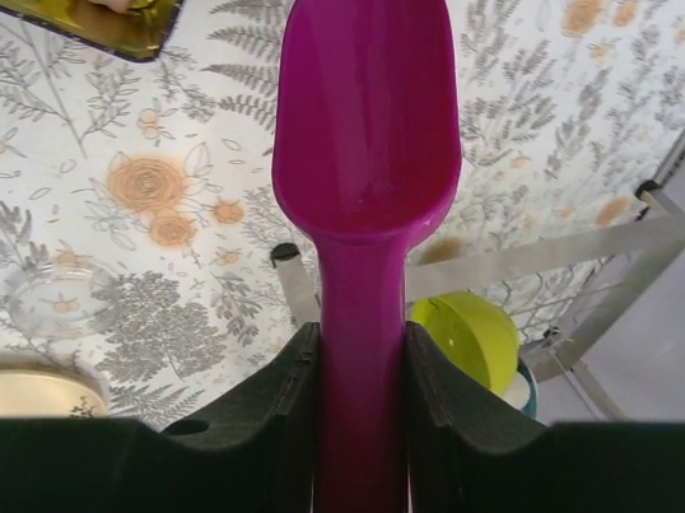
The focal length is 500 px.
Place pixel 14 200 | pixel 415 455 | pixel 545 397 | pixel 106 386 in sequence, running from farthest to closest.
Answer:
pixel 545 397 > pixel 106 386 > pixel 14 200 > pixel 415 455

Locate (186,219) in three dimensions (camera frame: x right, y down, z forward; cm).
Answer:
(-10.4, -2.5, 34.1)

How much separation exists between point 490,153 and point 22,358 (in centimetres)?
39.2

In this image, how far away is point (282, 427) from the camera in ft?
0.241

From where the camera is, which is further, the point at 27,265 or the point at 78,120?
the point at 27,265

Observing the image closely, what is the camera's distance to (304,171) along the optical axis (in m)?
0.124

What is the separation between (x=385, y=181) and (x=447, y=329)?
1.064ft

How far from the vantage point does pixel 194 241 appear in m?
0.357

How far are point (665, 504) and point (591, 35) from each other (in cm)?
38.1

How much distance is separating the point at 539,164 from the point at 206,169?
0.274 meters

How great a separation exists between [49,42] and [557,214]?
16.97 inches

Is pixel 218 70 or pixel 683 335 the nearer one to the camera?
pixel 218 70

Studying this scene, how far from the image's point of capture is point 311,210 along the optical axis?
0.121 metres

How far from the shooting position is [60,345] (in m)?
0.389

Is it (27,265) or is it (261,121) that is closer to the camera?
(261,121)

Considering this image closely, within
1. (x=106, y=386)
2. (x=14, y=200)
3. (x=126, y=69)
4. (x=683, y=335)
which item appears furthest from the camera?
(x=683, y=335)

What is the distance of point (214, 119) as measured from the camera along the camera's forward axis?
0.965 ft

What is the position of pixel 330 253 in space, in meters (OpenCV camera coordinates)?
(-0.003, -0.001, 0.121)

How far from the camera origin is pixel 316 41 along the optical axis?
0.132 meters

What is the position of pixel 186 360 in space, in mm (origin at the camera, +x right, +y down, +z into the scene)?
(-141, 95, 458)

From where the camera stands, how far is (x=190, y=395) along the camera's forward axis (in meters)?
0.503

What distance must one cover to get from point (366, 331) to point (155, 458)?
3.31 inches

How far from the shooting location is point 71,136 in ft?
0.900
